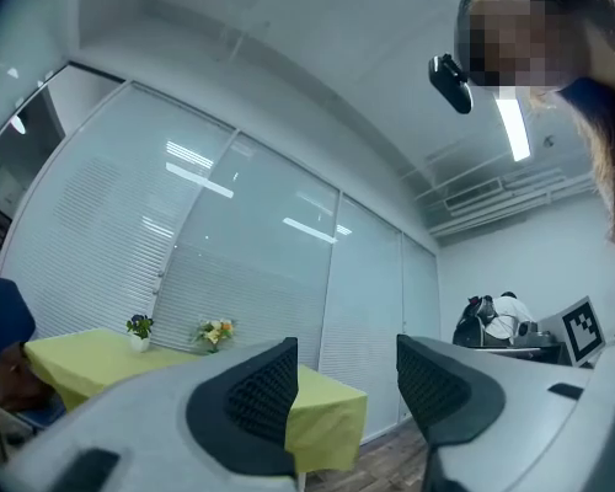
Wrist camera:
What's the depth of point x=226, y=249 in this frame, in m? ~1.167 m
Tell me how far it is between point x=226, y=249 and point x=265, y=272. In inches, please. ~11.3 in
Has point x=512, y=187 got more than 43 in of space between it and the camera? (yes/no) Yes
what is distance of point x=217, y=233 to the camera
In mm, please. ~1157 mm
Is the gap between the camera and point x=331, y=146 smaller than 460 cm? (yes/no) Yes
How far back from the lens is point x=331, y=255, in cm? ~156.5 cm
